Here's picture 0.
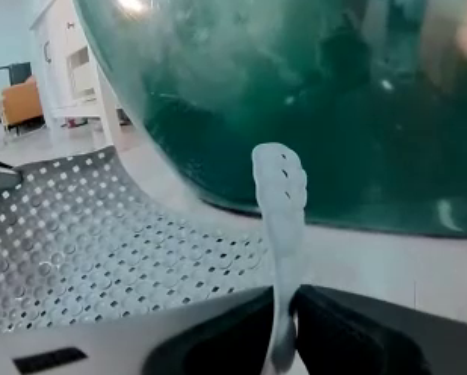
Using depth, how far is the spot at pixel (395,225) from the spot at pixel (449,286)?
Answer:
about 0.129 meters
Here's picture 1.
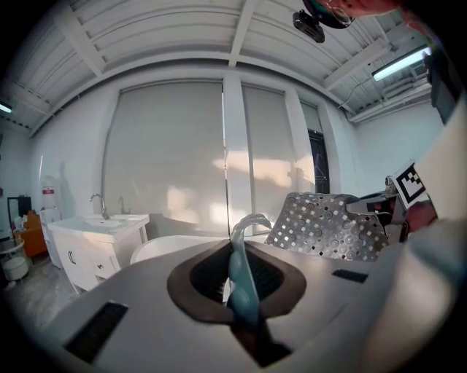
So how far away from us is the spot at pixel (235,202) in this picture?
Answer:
about 1.090 meters
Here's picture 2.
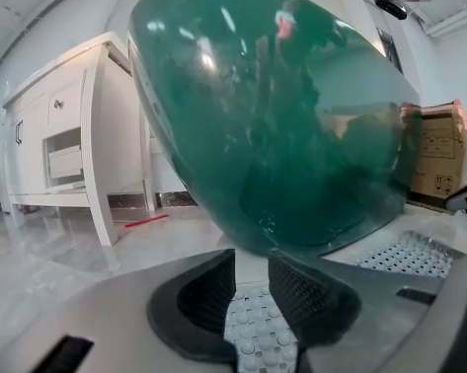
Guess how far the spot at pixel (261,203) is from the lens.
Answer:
about 0.313 meters
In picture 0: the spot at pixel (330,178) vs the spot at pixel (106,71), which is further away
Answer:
the spot at pixel (106,71)
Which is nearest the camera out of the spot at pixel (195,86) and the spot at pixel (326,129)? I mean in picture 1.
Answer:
the spot at pixel (195,86)
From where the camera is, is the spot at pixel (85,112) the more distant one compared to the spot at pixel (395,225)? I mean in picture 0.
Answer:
yes
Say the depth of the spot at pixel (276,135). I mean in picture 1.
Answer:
about 1.400 meters
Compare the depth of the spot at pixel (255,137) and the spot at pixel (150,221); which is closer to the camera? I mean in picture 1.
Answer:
the spot at pixel (150,221)
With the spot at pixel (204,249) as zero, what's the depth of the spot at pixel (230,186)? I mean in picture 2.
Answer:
about -0.163 meters
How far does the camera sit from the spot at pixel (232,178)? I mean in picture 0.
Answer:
about 0.410 meters
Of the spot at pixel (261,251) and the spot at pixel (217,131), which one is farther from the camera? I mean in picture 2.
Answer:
the spot at pixel (261,251)
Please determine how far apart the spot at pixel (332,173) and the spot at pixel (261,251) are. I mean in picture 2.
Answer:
about 0.272 meters
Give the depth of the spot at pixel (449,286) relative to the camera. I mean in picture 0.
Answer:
about 0.216 meters
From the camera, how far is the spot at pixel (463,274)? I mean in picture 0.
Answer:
about 0.221 meters
